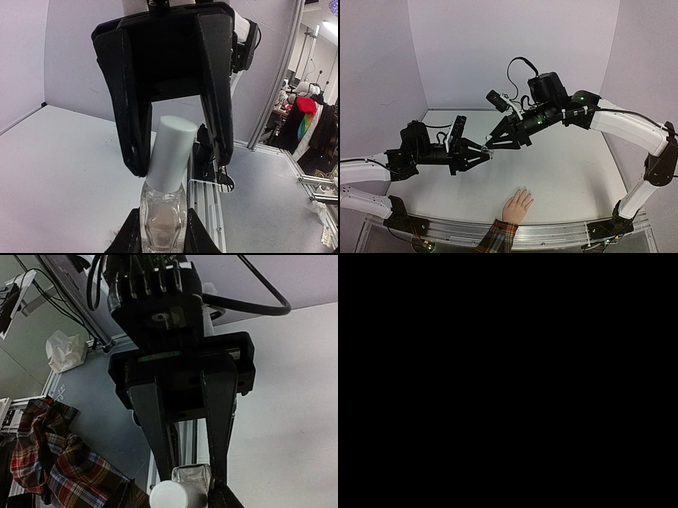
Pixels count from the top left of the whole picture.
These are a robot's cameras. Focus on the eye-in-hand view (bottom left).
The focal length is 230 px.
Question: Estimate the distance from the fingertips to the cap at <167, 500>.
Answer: 0.7 in

